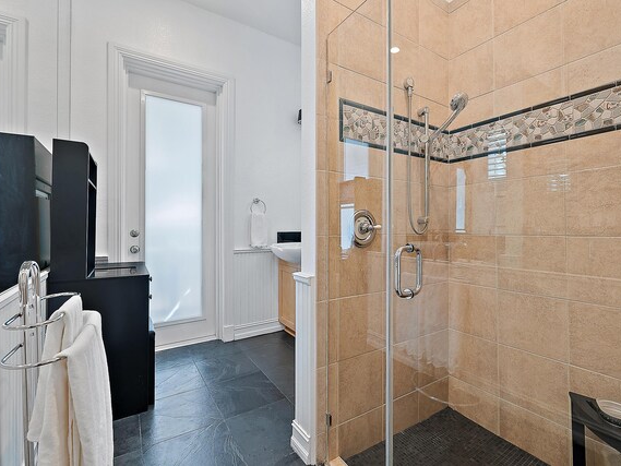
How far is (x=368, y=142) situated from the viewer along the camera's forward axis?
141 cm

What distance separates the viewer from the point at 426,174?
4.93 ft

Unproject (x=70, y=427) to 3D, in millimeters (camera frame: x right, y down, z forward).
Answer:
(-661, 534, 809)

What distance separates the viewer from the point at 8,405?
108 centimetres

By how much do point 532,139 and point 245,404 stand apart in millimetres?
2086

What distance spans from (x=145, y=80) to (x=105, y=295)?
1866mm

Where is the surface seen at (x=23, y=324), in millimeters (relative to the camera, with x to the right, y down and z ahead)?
(-824, 263, 840)

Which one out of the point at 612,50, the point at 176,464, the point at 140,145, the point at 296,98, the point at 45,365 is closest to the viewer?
the point at 45,365

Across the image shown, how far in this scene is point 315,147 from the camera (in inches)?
54.8

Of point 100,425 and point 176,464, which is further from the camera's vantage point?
point 176,464

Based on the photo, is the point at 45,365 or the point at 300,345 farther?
the point at 300,345

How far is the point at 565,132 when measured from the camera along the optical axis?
4.27ft

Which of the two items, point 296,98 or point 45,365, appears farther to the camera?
point 296,98

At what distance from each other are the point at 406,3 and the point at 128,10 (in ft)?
7.04

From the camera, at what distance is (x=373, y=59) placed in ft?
4.55

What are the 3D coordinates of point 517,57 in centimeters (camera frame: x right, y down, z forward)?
(97, -83, 144)

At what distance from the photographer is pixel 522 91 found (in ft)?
4.63

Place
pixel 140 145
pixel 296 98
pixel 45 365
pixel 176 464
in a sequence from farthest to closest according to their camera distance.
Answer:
pixel 296 98
pixel 140 145
pixel 176 464
pixel 45 365

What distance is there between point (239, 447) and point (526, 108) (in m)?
2.12

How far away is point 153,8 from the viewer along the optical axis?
2408 millimetres

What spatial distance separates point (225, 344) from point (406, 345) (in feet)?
6.10

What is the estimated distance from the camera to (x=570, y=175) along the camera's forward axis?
1280 mm

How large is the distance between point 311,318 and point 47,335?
953 mm
